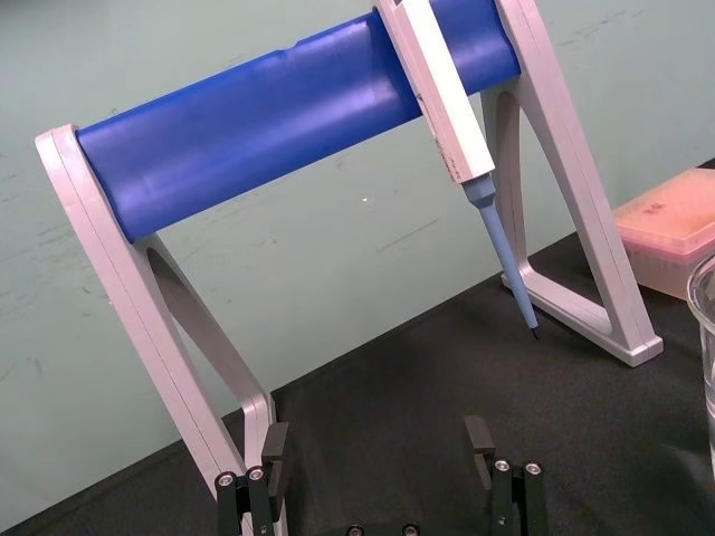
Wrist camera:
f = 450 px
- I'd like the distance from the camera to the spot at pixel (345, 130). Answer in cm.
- 26.5 centimeters
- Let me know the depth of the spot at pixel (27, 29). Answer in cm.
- 52.9 centimeters
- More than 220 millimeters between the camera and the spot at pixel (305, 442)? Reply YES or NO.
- YES
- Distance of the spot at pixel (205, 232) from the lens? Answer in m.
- 0.640 meters
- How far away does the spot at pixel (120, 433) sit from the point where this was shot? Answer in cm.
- 70.8 centimeters
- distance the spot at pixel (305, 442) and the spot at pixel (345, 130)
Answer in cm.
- 23.3 centimeters
